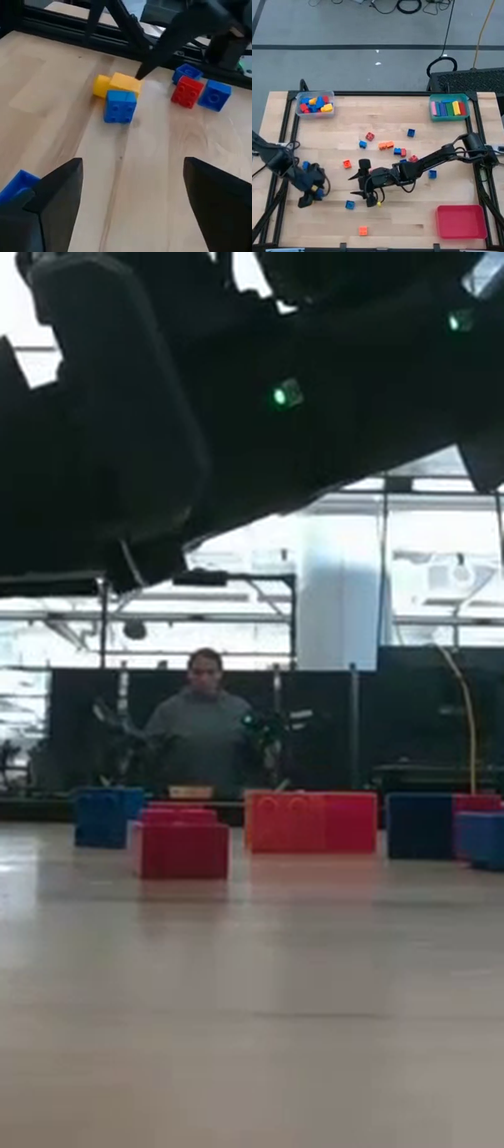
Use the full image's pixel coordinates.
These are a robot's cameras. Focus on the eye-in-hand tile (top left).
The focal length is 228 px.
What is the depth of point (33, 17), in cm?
39.1
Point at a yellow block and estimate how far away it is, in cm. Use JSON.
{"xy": [117, 85], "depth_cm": 26.5}
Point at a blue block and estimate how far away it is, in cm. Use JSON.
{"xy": [120, 106], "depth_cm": 24.7}
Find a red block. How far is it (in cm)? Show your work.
Pixel: (188, 91)
Opposite edges: (182, 105), (193, 79)
Apparent span = sqrt((193 - 182)^2 + (105 - 79)^2) = 28 px
True span ≈ 3.7 cm
Depth = focal length * true span / apparent span = 228 * 3.7 / 28 = 30.1 cm
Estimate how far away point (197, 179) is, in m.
0.090
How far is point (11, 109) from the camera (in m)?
0.252
